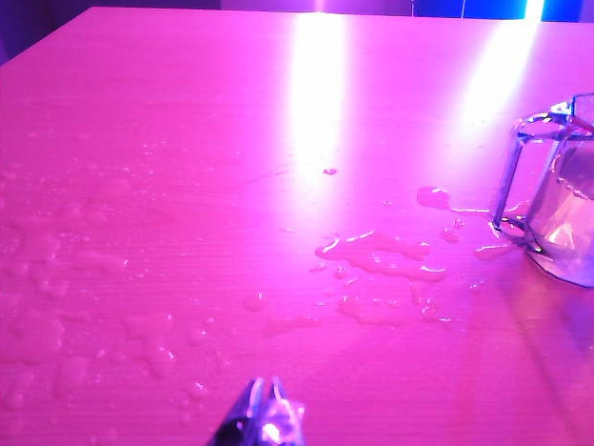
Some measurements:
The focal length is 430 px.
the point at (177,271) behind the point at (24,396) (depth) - 6.8 cm
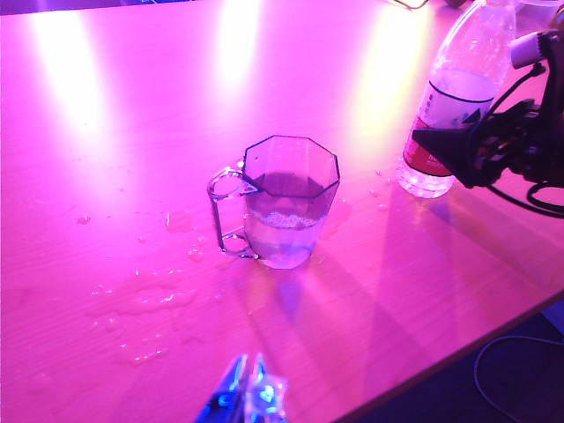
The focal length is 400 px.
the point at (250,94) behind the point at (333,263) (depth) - 20.3 cm
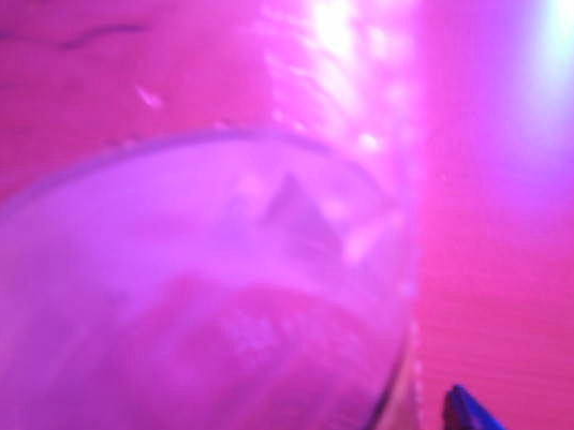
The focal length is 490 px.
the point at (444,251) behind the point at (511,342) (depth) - 3.9 cm
